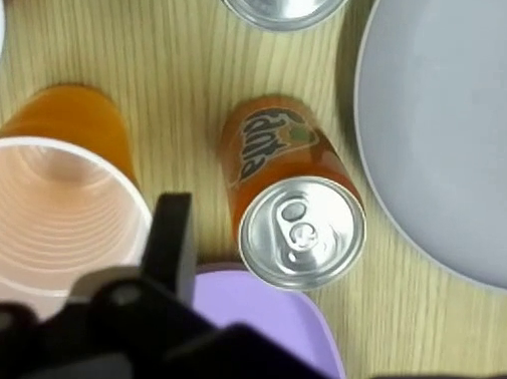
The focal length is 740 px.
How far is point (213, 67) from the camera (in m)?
0.382
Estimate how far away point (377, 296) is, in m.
0.442
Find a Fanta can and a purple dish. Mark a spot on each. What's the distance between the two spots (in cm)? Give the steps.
Fanta can: at (293, 196), depth ≈ 29.1 cm
Purple dish: at (235, 288), depth ≈ 42.4 cm
Offset across the image ≈ 6.8 cm
Depth offset = 42.4 - 29.1 = 13.3 cm
Total distance = √(offset across the image² + depth offset²) = √(6.8² + 13.3²) = 14.9 cm
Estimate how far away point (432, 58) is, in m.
0.389
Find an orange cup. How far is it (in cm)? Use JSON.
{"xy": [30, 216], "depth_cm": 35.2}
